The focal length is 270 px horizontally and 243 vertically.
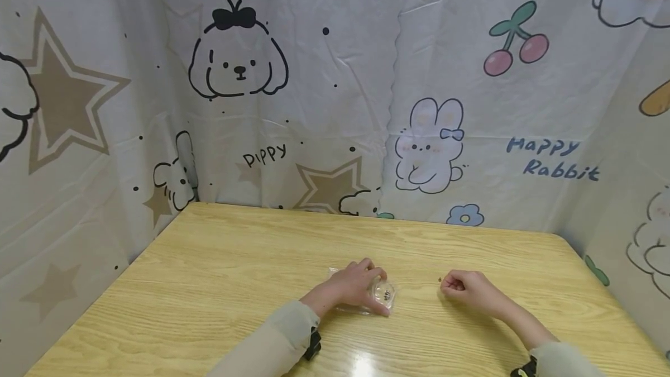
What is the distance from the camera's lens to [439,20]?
50.7 centimetres

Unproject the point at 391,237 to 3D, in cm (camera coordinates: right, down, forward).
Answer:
(13.9, 13.5, 67.9)

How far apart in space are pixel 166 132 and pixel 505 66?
75.1 cm

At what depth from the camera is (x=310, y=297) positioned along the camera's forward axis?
42.6 cm

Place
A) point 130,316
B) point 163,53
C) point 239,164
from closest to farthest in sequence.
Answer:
point 130,316 → point 163,53 → point 239,164

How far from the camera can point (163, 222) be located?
670mm

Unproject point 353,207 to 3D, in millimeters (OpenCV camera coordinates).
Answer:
(49, 57, 739)

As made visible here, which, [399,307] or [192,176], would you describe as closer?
[399,307]

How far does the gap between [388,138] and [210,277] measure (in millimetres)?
505

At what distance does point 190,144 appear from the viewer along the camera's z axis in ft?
2.334

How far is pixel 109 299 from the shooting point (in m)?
0.500

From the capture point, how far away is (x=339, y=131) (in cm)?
61.8

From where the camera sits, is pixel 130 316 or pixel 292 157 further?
pixel 292 157

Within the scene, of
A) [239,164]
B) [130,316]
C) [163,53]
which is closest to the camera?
[130,316]

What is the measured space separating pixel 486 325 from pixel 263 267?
0.437 m

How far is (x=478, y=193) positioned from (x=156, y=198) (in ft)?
2.540

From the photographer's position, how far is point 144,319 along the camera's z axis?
0.473 m

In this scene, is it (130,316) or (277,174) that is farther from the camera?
(277,174)

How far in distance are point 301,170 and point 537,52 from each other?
1.789 ft

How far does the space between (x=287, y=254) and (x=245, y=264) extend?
91mm

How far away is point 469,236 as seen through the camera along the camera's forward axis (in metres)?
0.698

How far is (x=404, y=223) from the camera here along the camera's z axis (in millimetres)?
729

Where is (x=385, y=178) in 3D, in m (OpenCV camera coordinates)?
(0.124, -0.027, 0.681)
